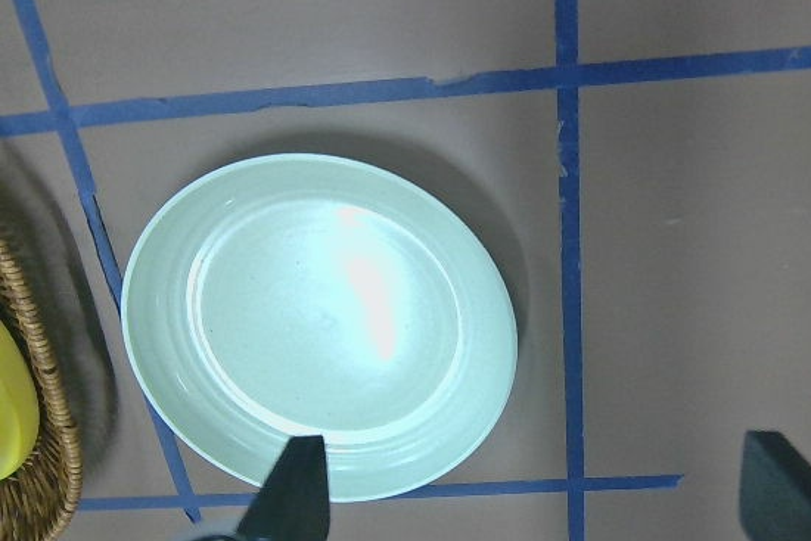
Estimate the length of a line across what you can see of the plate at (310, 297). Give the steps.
Physical span ≈ 19.5 cm
Opposite edges: (124, 288), (515, 363)
Span in the image = √((515 - 124)² + (363 - 288)²) = 398 px
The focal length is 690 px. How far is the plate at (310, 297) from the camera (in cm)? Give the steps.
Distance from the camera = focal length × physical span / span in the image = 690 × 19.5 / 398 = 33.8 cm
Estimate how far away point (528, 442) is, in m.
0.395
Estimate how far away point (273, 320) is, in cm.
35.9
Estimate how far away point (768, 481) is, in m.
0.129
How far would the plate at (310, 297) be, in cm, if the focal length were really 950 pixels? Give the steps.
Distance from the camera = focal length × physical span / span in the image = 950 × 19.5 / 398 = 46.5 cm
